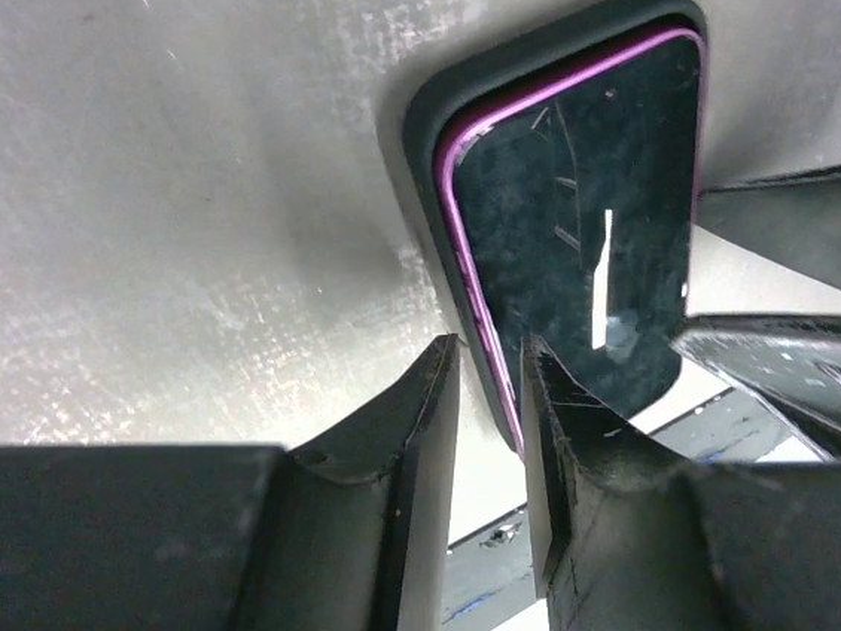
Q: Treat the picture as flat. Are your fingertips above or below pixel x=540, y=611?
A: above
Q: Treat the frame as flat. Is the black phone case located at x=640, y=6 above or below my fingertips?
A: above
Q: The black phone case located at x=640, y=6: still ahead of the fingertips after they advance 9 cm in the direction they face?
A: nope
